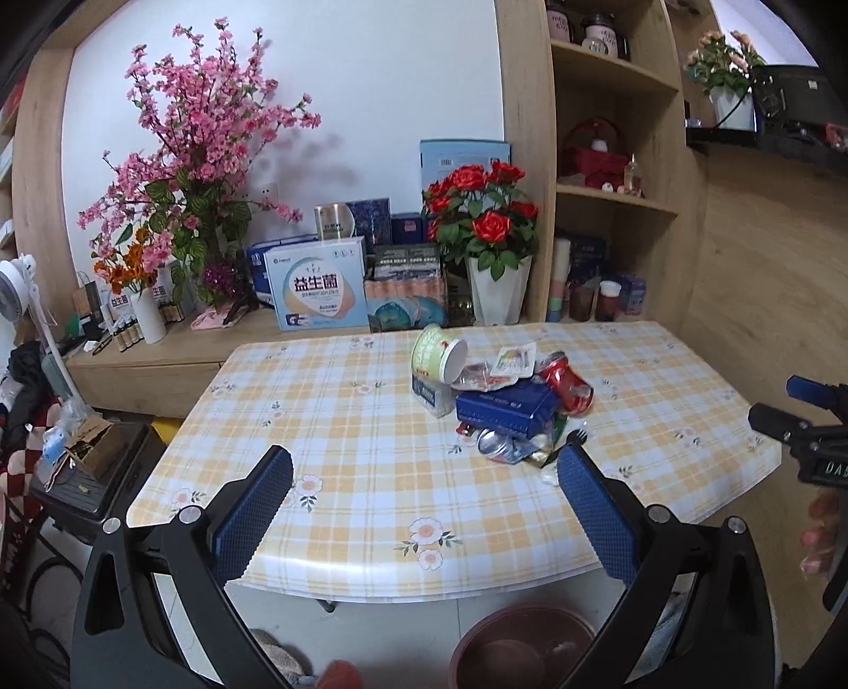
approx. length of the blue box at x=522, y=410 (millimeters) ... 138
